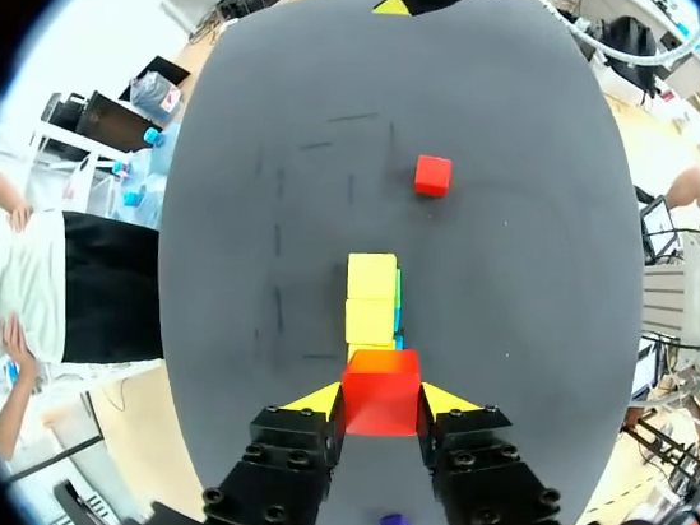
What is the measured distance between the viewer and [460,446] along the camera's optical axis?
0.061 metres

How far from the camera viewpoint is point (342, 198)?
0.277 m

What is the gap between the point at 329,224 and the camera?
0.278 m

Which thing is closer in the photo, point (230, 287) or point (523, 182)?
point (523, 182)

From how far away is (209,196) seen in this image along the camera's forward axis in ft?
1.043

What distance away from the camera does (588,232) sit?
21.5 cm

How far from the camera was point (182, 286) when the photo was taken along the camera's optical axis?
0.319m

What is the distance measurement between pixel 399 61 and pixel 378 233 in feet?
0.789

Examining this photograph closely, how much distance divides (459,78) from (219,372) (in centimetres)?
48.1

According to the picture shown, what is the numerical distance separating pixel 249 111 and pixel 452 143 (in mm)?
273

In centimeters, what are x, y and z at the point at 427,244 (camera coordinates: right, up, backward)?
(7.6, 1.9, -25.5)

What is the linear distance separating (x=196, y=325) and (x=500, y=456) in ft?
1.172

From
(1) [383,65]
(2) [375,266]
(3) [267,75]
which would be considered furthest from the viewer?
(3) [267,75]

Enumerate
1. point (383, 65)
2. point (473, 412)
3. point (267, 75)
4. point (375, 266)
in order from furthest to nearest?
point (267, 75) → point (383, 65) → point (375, 266) → point (473, 412)

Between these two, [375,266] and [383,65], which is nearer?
[375,266]

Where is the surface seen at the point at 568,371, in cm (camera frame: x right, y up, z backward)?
(24.3, -11.9, -20.8)

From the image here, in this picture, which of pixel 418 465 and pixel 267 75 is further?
pixel 267 75

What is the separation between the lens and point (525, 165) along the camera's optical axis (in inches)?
9.32

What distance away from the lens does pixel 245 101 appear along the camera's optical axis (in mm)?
322

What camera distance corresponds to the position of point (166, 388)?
1233 millimetres

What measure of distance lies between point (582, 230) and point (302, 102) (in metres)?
0.371

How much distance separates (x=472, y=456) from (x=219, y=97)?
1.623ft

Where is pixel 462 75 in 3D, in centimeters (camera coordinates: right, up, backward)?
(13.2, 24.3, -25.9)
